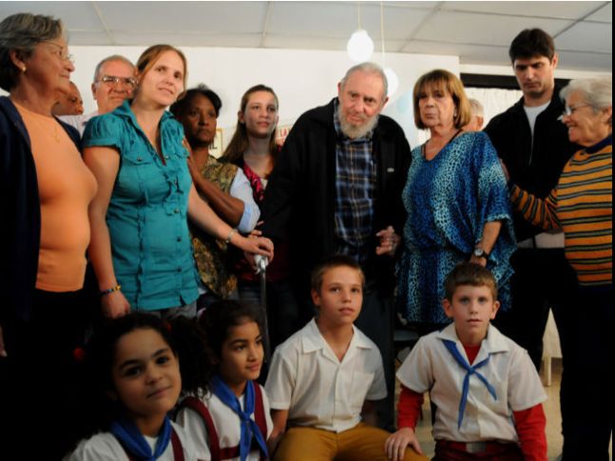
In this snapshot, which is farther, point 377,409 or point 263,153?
point 263,153

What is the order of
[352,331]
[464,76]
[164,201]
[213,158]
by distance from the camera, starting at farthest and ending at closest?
1. [464,76]
2. [213,158]
3. [352,331]
4. [164,201]

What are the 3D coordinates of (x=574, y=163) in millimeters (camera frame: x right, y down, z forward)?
(947, -236, 2053)

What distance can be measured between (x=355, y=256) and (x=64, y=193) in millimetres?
1129

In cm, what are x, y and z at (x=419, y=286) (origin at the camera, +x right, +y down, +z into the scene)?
(42, 21, 217)

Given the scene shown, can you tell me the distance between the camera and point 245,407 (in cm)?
169

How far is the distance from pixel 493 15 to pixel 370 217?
11.8 feet

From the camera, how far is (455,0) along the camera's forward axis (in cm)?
474

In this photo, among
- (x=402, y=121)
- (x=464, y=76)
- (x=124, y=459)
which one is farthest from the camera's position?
(x=464, y=76)

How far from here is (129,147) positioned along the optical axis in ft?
5.48

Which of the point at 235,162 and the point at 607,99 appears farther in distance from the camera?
the point at 235,162

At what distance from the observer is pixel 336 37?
548cm

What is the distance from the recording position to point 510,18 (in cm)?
510

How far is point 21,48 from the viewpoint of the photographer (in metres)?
1.32

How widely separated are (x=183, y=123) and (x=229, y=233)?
0.59 m

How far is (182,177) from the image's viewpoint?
1.79 metres

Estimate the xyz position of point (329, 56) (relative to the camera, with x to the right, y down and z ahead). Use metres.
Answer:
(0.22, -1.77, 5.86)

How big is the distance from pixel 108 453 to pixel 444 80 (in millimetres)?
1673

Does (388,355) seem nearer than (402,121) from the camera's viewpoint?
Yes

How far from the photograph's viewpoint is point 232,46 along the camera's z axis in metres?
5.65

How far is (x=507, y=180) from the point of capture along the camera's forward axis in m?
2.23

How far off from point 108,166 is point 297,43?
4361 mm

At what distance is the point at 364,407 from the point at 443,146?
100 centimetres
